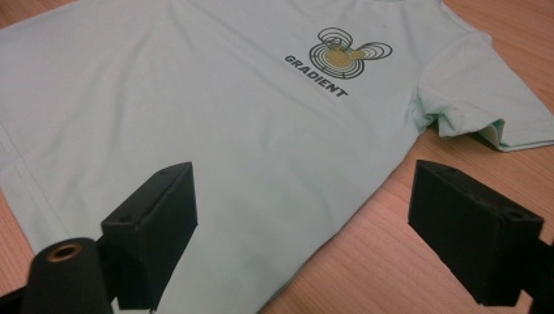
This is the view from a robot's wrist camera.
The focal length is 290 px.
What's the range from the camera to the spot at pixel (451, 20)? approx. 297 mm
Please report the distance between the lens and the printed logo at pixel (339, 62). approx. 257 mm
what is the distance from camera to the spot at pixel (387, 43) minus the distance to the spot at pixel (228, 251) approx. 106 mm
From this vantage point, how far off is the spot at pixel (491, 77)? approx. 251 mm
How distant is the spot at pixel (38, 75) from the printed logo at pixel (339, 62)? approx. 261 mm
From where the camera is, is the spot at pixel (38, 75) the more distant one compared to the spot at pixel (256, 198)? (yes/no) yes
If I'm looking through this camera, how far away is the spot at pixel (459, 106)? approx. 199 mm
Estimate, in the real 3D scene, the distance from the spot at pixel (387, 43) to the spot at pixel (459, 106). approx. 107 mm
